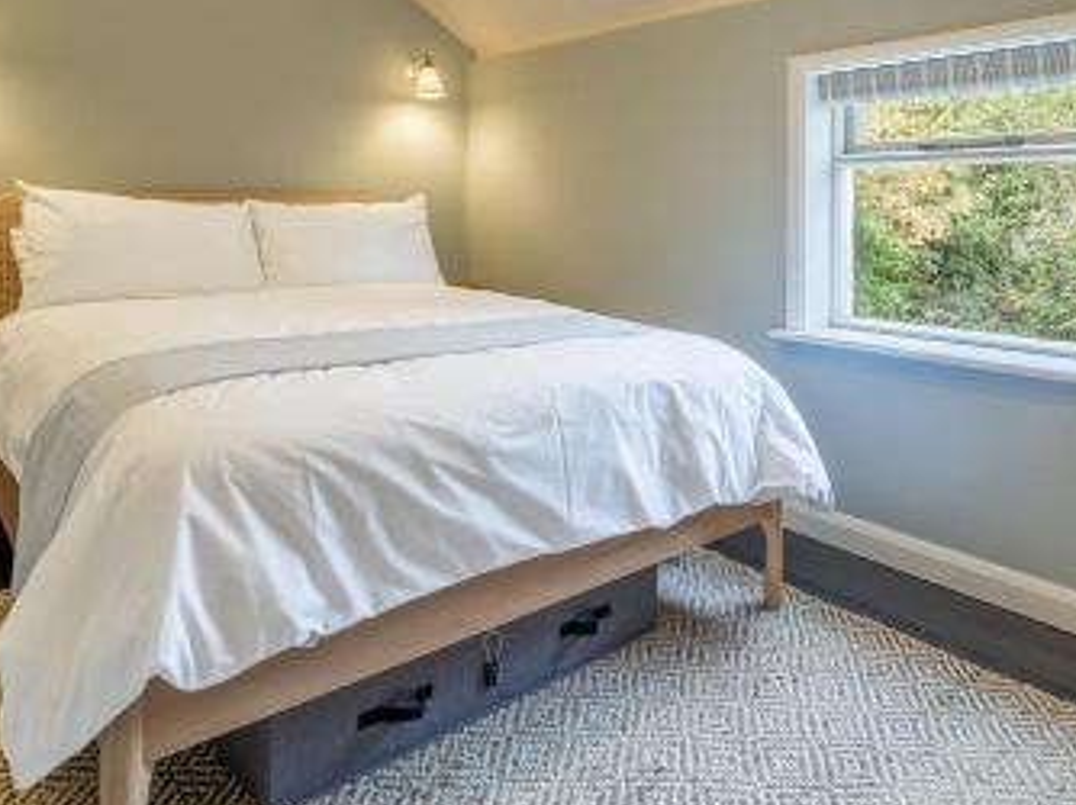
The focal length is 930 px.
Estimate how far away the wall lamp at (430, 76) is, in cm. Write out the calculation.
Endpoints: (428, 51), (428, 102)
Actual size ≈ 22.9 cm
Size in pixels = 102 − 51 = 51 px
Distance from the camera = focal length × actual size ÷ size in pixels = 930 × 22.9 ÷ 51 = 417.6 cm
